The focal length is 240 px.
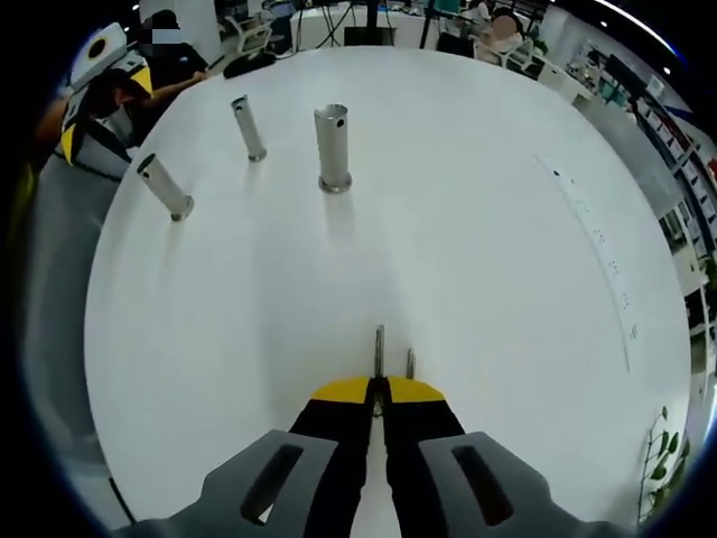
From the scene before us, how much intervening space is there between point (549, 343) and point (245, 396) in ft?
0.669

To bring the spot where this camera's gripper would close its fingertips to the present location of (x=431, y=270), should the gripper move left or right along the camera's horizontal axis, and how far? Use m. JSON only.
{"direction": "right", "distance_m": 0.035}

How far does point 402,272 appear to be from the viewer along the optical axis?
0.146 metres

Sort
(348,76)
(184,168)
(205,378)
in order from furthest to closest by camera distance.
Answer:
(348,76) → (184,168) → (205,378)

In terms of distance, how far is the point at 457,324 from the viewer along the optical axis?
135 mm

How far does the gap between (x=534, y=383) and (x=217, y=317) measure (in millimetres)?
213

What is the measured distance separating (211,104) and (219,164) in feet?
0.646

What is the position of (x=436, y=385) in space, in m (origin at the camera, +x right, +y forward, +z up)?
(0.037, 0.120, -0.063)

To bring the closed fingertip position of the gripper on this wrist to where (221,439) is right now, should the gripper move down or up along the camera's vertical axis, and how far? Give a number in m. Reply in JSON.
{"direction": "down", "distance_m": 0.039}

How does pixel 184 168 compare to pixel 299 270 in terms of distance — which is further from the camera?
pixel 184 168

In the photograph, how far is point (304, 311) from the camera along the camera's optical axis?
0.132m

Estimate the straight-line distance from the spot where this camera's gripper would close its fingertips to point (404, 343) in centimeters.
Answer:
2.7

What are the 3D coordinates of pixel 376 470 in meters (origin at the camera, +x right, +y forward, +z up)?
(0.004, 0.098, -0.109)

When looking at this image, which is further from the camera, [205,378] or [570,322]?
[570,322]

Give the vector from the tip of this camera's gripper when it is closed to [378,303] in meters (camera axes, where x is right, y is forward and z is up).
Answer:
(0.001, 0.012, 0.044)

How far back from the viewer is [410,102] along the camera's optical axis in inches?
9.26

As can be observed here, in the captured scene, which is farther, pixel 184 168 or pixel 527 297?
pixel 184 168

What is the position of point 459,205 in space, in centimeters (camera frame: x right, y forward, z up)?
(7.0, 17.1, 5.3)

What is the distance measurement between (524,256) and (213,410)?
9.57 inches

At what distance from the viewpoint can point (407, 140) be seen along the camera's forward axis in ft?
0.653

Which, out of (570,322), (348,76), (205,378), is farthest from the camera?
(348,76)

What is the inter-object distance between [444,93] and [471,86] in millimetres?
99

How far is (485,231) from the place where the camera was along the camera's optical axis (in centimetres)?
16.3

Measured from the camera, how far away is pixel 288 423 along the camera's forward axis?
10.6 centimetres

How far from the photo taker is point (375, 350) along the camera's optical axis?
4.98 inches

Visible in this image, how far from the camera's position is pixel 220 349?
0.389 feet

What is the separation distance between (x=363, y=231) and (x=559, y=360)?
175 mm
